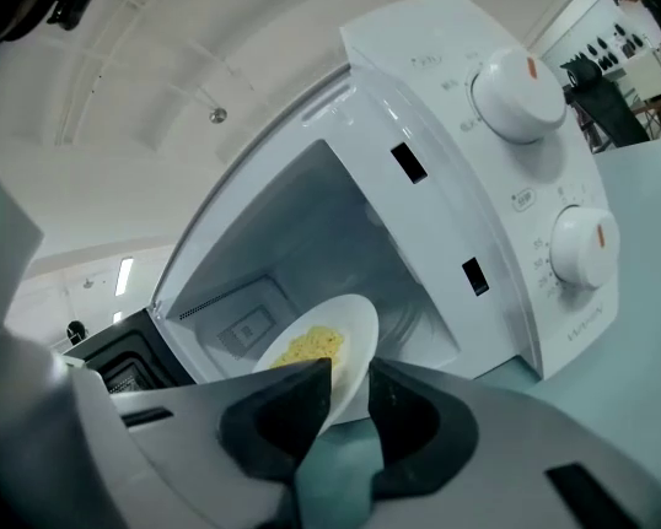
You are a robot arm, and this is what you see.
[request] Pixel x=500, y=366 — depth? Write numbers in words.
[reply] Four inches.
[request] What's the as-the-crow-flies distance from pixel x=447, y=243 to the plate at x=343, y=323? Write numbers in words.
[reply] Four inches.
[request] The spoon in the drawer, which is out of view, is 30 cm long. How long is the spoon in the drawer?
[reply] The spoon in the drawer is 30 cm long.
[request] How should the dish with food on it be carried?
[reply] Hold it firmly by the rim and keep it level so the food doesn't slide off.
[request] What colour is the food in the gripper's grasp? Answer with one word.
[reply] Yellow
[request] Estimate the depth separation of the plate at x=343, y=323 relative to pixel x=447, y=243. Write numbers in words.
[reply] Two inches.
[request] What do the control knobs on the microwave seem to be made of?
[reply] White plastic
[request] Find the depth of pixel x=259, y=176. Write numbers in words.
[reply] Five inches.
